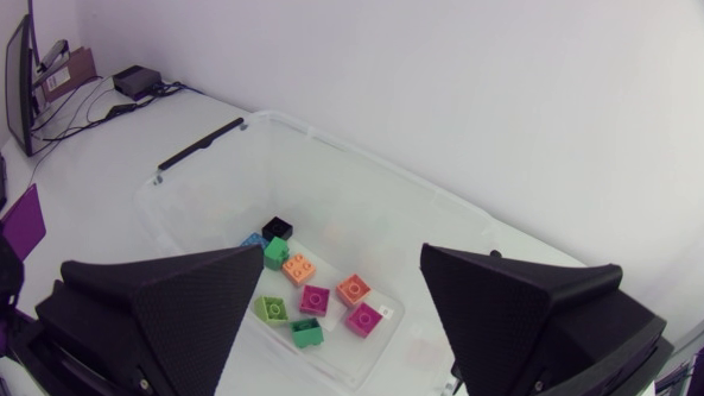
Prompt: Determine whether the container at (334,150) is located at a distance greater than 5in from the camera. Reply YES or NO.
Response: YES

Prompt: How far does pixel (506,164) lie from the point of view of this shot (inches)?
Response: 16.4in

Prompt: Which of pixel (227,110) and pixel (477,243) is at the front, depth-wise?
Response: pixel (477,243)

